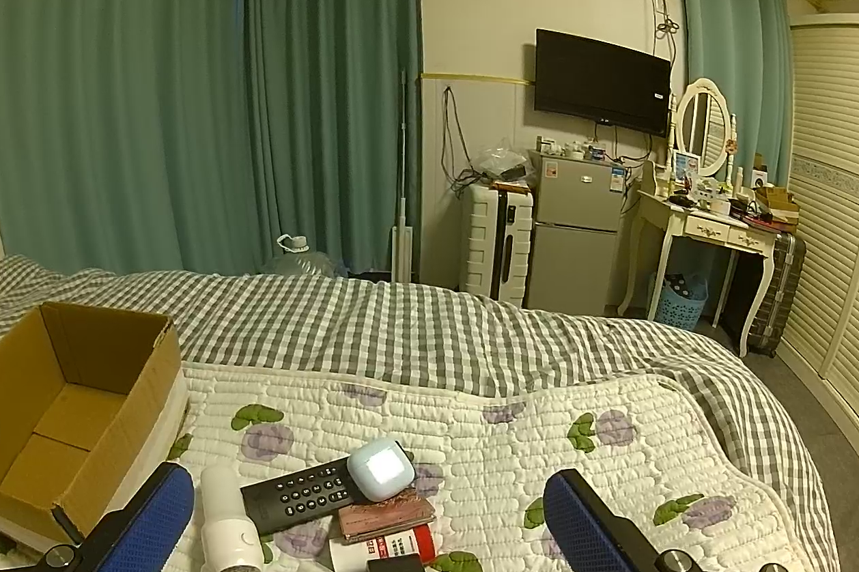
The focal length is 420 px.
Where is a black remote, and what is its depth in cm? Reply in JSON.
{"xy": [296, 495], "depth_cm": 32.2}
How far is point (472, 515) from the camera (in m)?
0.321
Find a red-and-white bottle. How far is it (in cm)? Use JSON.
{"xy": [384, 553], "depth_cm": 27.6}
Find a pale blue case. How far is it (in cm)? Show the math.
Location: (381, 469)
Edge pixels: (366, 444), (395, 495)
Size in pixels = sqrt((395 - 366)^2 + (495 - 444)^2) = 59 px
Physical size ≈ 4.8 cm
Depth = focal length * physical size / size in pixels = 420 * 4.8 / 59 = 34.2 cm
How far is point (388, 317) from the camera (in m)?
0.515
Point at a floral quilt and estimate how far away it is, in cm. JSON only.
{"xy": [508, 570], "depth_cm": 27.0}
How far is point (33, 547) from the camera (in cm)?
22.7
